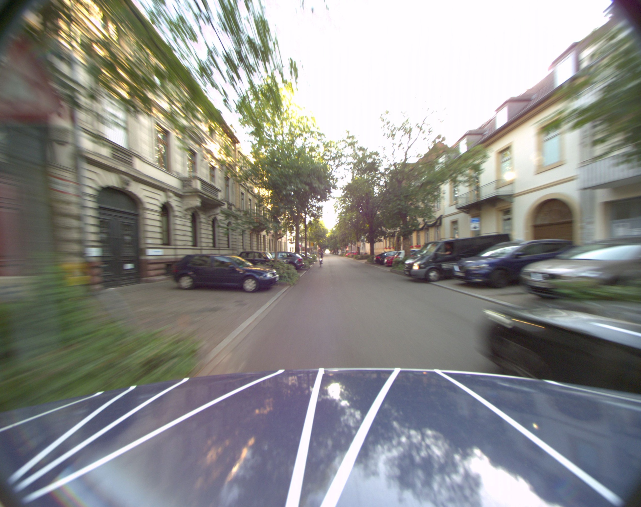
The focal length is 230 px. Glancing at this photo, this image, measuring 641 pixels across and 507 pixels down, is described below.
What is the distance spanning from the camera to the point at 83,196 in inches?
304

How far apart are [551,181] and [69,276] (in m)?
20.6

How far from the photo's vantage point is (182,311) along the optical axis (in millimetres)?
6382

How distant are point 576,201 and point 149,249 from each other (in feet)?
64.9

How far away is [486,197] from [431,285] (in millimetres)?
10372

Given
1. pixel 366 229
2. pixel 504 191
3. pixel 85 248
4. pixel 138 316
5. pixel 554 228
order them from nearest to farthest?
pixel 138 316 < pixel 85 248 < pixel 554 228 < pixel 504 191 < pixel 366 229

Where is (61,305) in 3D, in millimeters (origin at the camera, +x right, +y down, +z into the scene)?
(-2661, 505, 2300)

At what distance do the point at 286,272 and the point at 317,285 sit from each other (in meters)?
1.80

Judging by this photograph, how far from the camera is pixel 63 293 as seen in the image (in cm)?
237

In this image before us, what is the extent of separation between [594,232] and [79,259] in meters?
19.9

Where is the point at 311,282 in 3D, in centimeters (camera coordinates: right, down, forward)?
(-59, 148, 1244)

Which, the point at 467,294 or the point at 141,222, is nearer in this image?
the point at 467,294

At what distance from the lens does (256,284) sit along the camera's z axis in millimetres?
8501

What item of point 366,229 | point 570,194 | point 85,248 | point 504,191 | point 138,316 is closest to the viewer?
point 138,316

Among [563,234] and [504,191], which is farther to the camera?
[504,191]

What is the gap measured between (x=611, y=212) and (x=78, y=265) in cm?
2012

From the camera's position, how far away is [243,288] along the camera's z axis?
843 cm

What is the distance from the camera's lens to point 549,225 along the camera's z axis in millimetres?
11783

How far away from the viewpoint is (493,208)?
1531 centimetres

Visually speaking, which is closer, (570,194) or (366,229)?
(570,194)

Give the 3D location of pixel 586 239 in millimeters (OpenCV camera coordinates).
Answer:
(11665, -748, 9909)

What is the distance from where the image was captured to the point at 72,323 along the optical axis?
234cm

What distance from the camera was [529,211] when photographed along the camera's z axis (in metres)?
12.6
